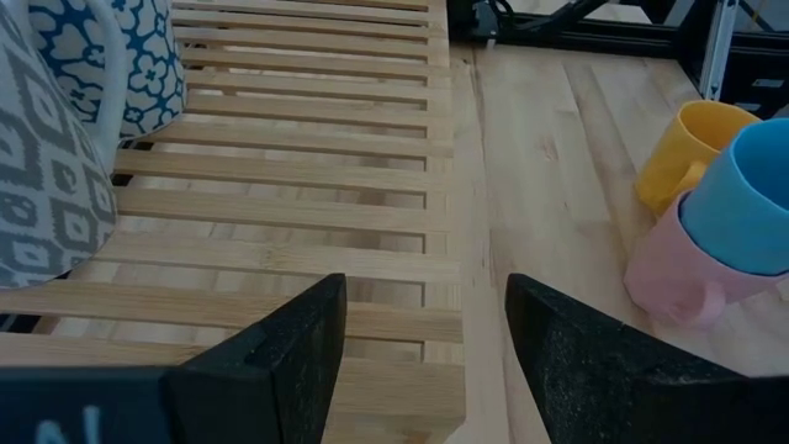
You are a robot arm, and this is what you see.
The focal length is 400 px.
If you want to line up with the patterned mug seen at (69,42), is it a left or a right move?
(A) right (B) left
(B)
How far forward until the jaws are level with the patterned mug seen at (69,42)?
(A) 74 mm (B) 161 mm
(A)
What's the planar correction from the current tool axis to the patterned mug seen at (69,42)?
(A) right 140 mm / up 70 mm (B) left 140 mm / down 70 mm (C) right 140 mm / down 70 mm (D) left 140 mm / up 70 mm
(D)
